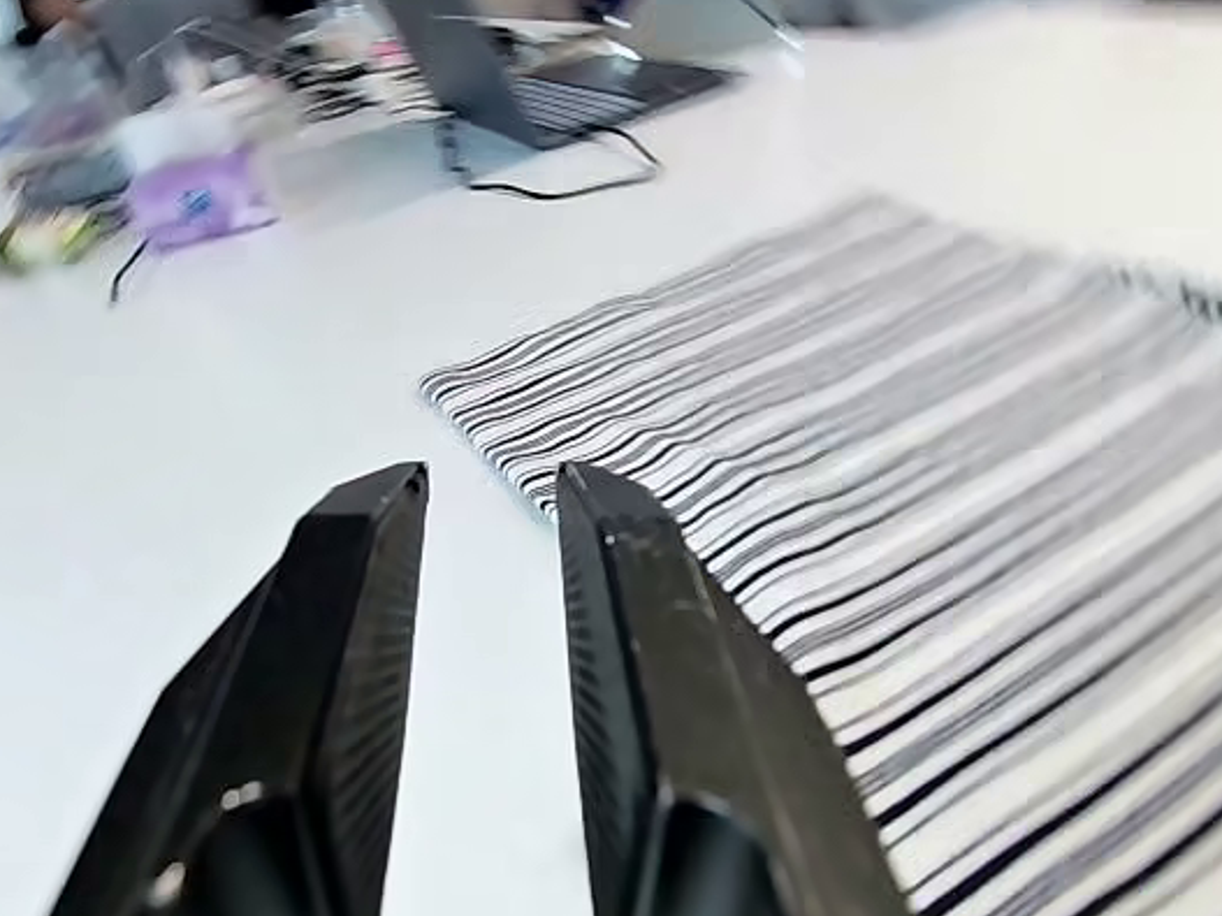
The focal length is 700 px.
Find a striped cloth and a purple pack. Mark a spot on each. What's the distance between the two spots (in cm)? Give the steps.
Striped cloth: at (954, 458), depth ≈ 27.0 cm
Purple pack: at (207, 198), depth ≈ 63.5 cm
Gap in the image plane ≈ 50.2 cm
Depth gap = 63.5 − 27.0 = 36.5 cm
Straight-line distance = √(gap in the image plane² + depth gap²) = √(50.2² + 36.5²) = 62.1 cm
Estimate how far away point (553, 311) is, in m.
0.423
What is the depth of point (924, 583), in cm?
22.9
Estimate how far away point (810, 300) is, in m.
0.381
